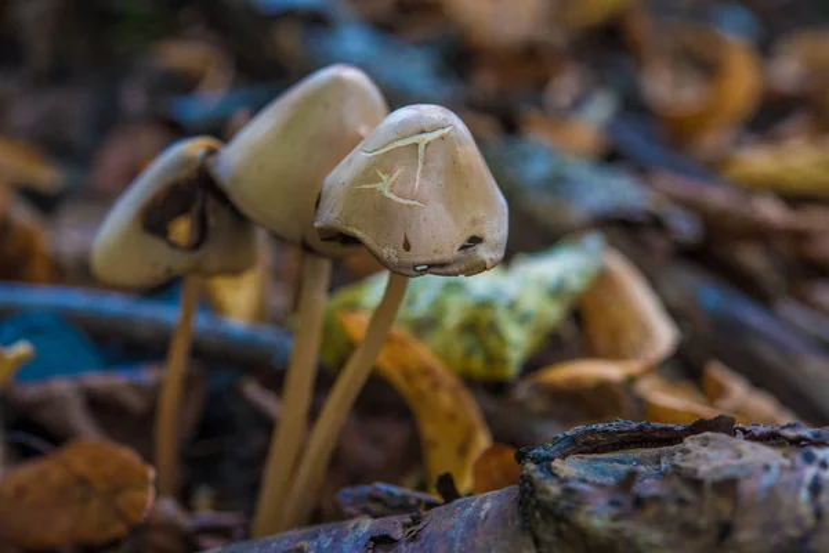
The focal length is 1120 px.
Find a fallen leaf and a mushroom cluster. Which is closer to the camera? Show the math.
Fallen leaf: at (480, 308), depth ~ 20.8 cm
Mushroom cluster: at (319, 210), depth ~ 15.3 cm
Depths: 15.3 < 20.8
Closer to the camera: mushroom cluster
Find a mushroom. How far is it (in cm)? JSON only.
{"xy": [286, 210], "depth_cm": 16.5}
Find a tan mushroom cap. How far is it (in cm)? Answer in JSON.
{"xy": [417, 197], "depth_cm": 14.7}
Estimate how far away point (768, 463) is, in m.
0.13
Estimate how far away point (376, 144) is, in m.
0.15
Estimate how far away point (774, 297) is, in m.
0.28
